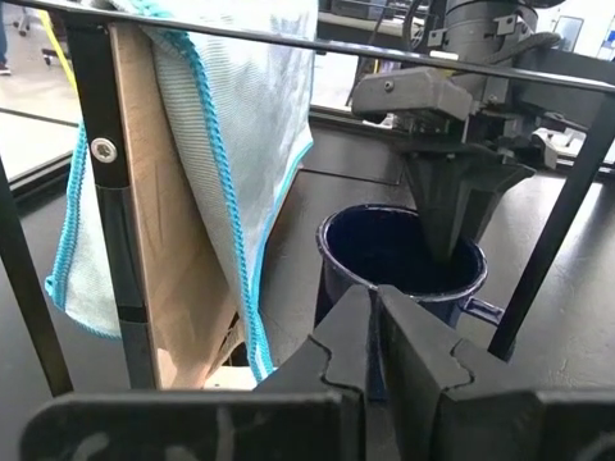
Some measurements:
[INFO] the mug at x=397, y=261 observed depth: 11.6 inches.
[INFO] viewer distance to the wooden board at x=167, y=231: 6.3 inches.
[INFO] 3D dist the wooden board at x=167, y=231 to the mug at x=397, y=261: 7.1 inches.
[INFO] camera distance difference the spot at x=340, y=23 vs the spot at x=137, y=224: 35.7 inches.
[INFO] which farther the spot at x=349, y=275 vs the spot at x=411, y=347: The spot at x=349, y=275.
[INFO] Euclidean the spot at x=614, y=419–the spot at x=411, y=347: 1.5 inches.
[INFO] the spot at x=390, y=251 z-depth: 11.5 inches.
